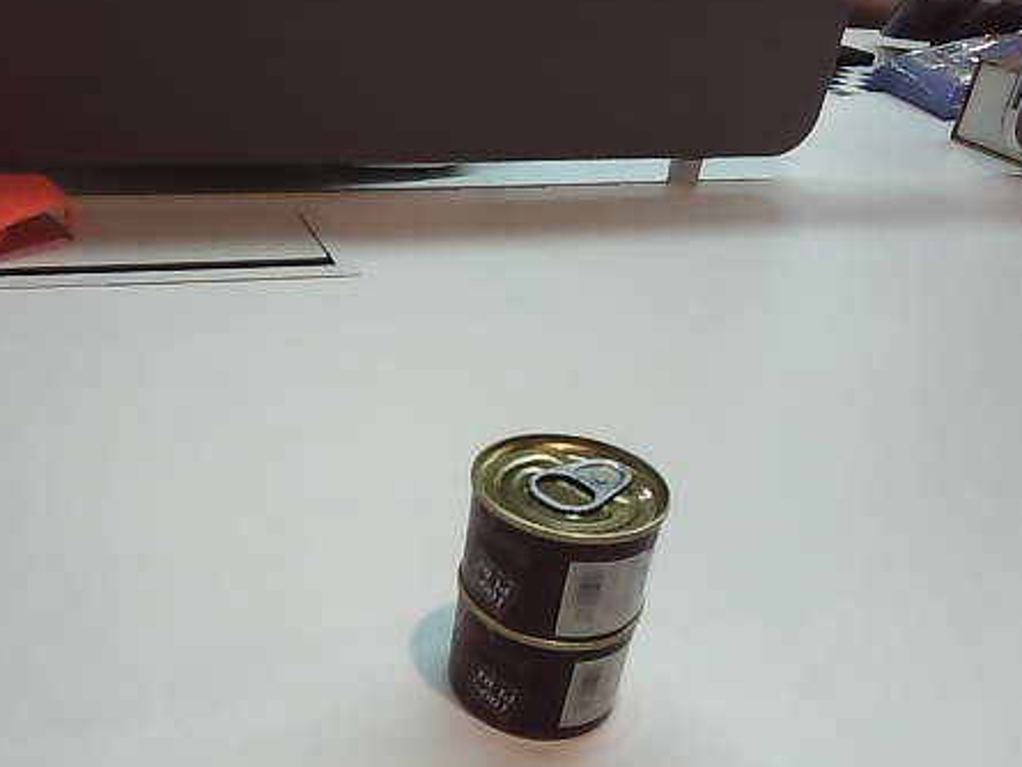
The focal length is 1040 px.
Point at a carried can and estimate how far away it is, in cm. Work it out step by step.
Position in the image: (570, 510)
Edges: (551, 640), (576, 437)
Size in the image = sqrt((576 - 551)^2 + (640 - 437)^2) = 205 px
Real size: about 5.9 cm
Distance = focal length * real size / size in the image = 1040 * 5.9 / 205 = 29.9 cm
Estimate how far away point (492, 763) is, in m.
0.297
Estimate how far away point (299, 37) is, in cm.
64.9
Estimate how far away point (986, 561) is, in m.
0.401
